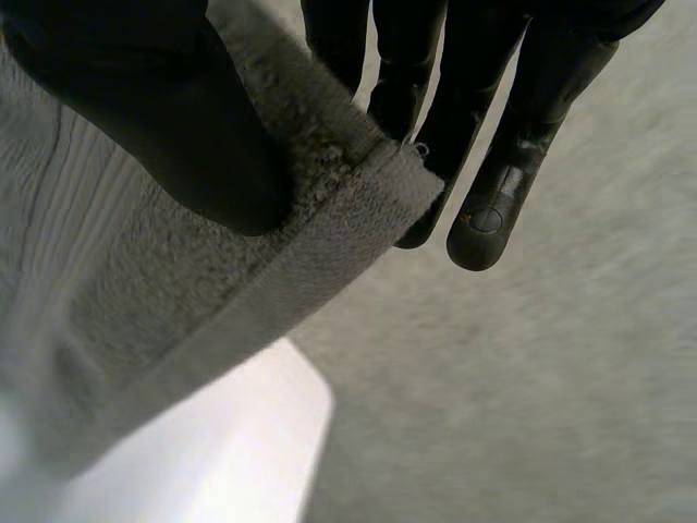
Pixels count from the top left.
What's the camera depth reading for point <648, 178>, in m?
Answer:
Maybe 0.65 metres.
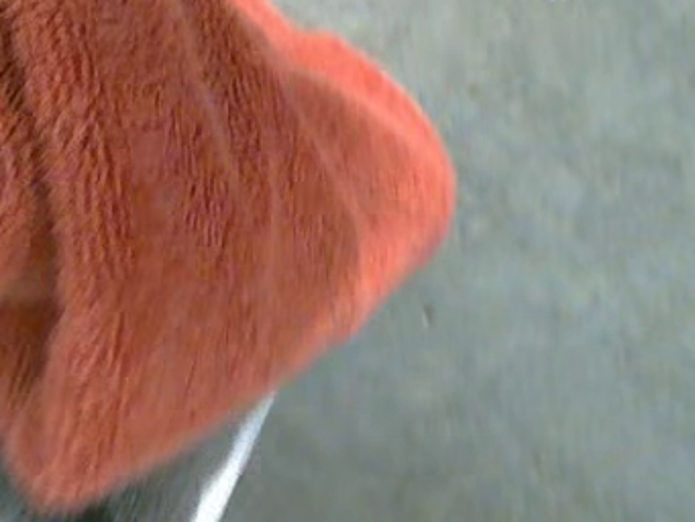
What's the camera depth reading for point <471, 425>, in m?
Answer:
Maybe 0.75 metres.
